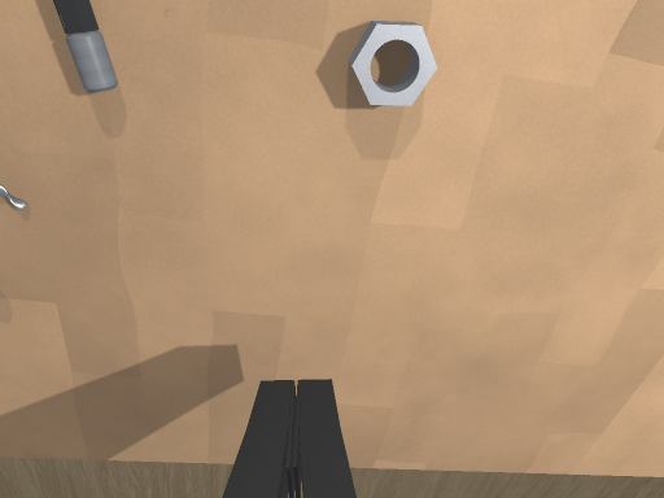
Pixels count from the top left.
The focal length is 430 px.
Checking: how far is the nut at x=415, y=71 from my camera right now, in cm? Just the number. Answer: 11.5
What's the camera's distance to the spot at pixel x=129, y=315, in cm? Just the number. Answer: 16.2
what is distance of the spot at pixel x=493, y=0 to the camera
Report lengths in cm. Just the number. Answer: 11.4
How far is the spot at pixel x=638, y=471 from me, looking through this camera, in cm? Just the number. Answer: 24.2
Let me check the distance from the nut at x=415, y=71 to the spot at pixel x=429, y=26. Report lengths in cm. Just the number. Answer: 1.3
